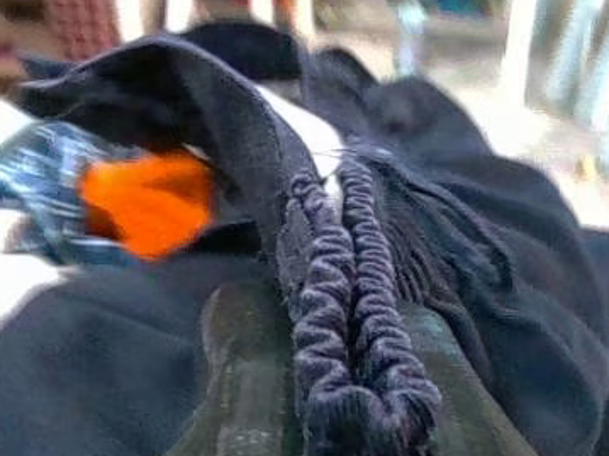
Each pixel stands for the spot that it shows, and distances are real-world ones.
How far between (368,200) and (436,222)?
4.1cm

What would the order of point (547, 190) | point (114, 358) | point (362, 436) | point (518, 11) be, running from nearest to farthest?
1. point (362, 436)
2. point (114, 358)
3. point (547, 190)
4. point (518, 11)

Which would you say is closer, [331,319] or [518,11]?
[331,319]

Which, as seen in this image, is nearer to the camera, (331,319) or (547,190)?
(331,319)

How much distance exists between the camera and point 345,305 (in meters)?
0.073

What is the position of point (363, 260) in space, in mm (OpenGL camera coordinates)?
(7, -4, -80)

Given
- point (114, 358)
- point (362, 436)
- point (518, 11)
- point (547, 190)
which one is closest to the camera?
point (362, 436)

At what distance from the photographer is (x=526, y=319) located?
0.418ft

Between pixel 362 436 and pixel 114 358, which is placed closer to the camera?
pixel 362 436

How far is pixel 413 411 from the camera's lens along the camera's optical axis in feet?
0.200

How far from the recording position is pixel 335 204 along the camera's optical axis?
9.6 centimetres

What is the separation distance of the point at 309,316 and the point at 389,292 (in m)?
0.010

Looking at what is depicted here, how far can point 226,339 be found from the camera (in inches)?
2.91

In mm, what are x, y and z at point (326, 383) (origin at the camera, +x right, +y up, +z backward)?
(2, -14, -62)

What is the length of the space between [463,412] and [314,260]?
0.93 inches

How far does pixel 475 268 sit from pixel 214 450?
0.083 meters

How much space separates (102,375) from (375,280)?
2.25 inches

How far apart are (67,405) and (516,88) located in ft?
2.554

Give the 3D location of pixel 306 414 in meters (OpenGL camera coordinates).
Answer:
(0.000, -0.017, -0.061)

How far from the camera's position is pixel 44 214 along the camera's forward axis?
0.852 feet

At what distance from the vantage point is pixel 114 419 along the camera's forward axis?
10.6cm

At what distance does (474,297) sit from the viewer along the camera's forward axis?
12.9 cm

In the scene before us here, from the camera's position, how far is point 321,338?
67 millimetres
